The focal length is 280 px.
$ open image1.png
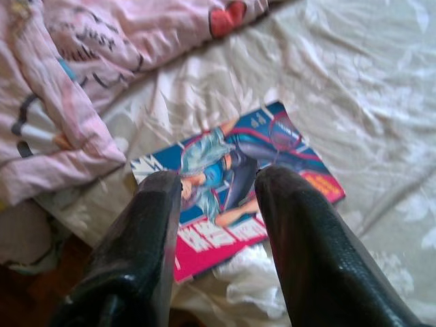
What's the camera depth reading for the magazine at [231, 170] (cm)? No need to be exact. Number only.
33

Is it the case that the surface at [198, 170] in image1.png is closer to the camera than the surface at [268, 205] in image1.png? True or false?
false

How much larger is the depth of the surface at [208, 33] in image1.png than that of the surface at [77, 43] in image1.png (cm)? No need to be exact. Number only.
8

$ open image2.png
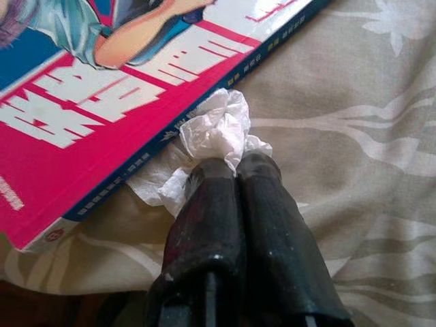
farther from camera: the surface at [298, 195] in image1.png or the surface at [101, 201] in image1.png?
surface at [101, 201] in image1.png

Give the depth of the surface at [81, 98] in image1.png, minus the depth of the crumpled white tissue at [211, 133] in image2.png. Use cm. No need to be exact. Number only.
22

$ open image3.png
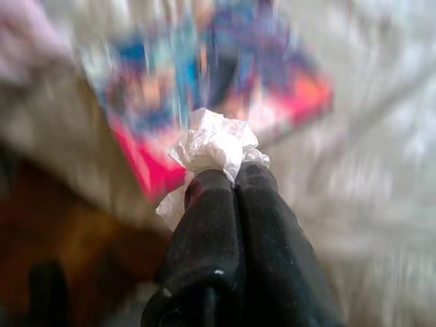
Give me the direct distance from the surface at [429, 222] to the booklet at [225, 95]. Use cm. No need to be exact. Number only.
24

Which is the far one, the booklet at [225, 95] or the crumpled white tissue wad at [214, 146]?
booklet

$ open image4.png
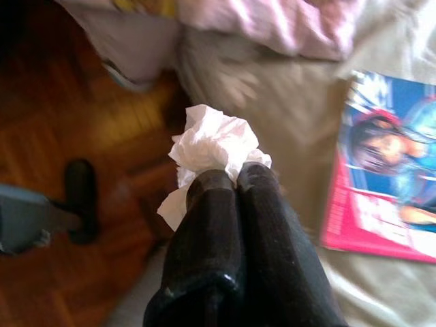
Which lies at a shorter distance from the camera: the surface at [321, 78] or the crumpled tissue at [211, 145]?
crumpled tissue at [211, 145]

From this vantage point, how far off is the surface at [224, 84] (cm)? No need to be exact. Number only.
26

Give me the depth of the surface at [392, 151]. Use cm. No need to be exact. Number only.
23

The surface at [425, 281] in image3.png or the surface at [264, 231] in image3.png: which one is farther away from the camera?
surface at [425, 281] in image3.png

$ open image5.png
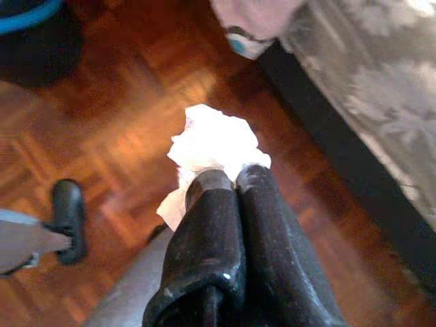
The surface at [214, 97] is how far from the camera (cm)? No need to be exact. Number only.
68

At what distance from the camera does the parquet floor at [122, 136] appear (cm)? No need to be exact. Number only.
68

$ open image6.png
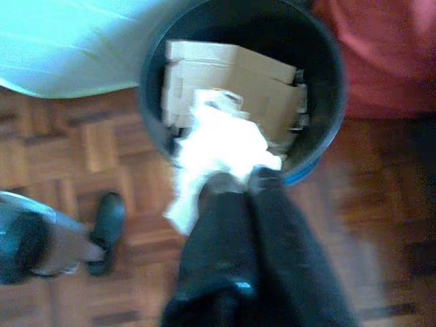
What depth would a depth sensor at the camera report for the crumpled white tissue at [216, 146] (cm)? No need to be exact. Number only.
10

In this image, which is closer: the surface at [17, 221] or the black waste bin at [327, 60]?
surface at [17, 221]

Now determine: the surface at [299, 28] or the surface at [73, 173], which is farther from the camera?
surface at [73, 173]

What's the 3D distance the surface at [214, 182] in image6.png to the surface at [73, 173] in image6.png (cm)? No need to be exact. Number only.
73

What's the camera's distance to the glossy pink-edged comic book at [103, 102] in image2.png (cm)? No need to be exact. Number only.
10

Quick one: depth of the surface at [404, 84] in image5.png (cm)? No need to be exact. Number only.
29

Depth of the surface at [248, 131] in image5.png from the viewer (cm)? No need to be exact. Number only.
11

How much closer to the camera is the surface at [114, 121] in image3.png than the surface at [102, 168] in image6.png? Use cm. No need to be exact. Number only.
45

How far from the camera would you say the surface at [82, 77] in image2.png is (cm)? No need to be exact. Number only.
10

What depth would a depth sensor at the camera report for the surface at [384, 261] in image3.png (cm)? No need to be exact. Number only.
27

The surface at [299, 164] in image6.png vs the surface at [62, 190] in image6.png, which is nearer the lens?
surface at [299, 164] in image6.png

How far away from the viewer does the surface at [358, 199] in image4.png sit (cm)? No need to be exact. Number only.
23

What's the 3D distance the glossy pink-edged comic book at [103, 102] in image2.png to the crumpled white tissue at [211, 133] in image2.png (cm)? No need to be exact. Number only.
4

